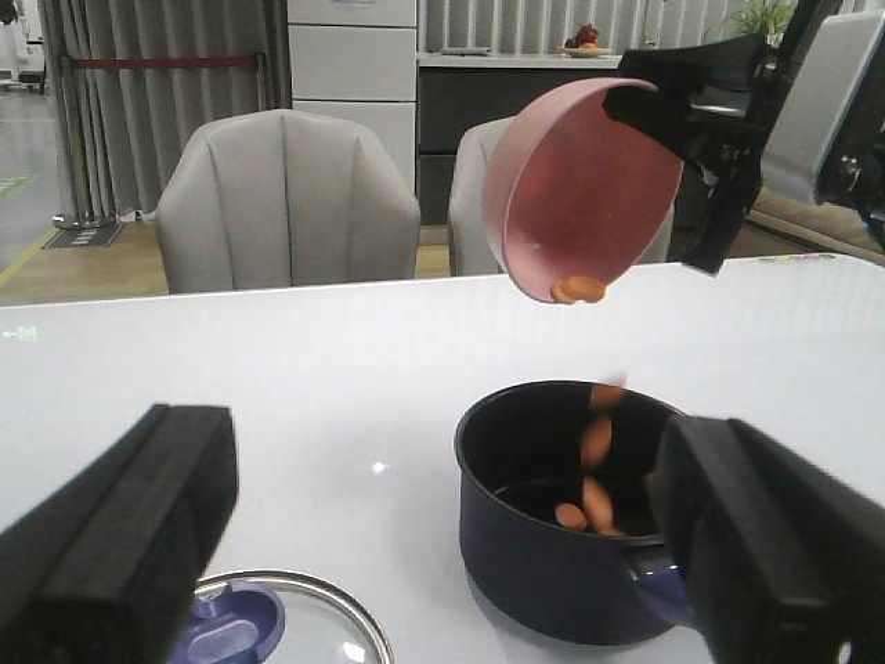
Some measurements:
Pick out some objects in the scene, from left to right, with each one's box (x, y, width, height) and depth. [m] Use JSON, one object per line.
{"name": "beige chair", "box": [156, 109, 264, 184], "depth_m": 1.350}
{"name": "glass lid", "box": [169, 570, 224, 94], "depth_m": 0.346}
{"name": "beige chair", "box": [448, 118, 224, 157], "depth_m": 1.333}
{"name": "black pot", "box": [455, 380, 221, 265], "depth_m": 0.511}
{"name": "orange food piece", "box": [550, 282, 28, 22], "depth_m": 0.396}
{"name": "orange food piece", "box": [555, 502, 33, 29], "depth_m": 0.483}
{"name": "orange food piece", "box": [559, 275, 48, 28], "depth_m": 0.404}
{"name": "orange food piece", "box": [581, 415, 32, 55], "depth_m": 0.498}
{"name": "orange food piece", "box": [582, 477, 32, 57], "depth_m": 0.489}
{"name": "orange food piece", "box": [589, 383, 37, 28], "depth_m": 0.483}

